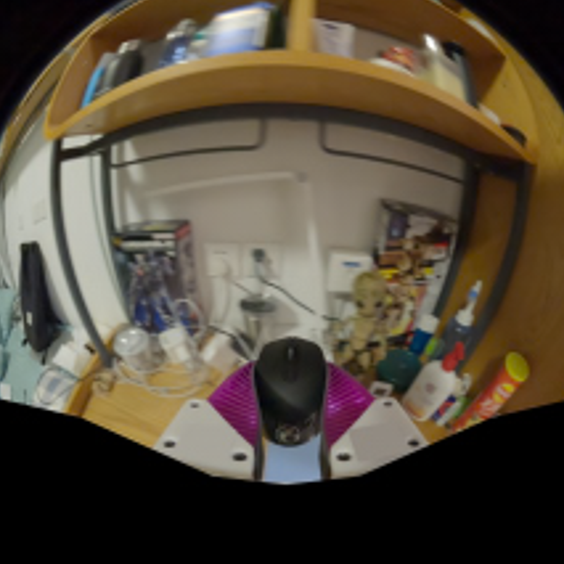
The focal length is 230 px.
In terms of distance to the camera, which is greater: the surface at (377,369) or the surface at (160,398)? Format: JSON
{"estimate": "surface at (377,369)"}
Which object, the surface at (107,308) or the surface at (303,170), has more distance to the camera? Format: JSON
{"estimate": "surface at (107,308)"}
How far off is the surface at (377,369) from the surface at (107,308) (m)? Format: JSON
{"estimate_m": 0.845}
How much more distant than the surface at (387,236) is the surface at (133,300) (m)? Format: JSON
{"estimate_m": 0.090}
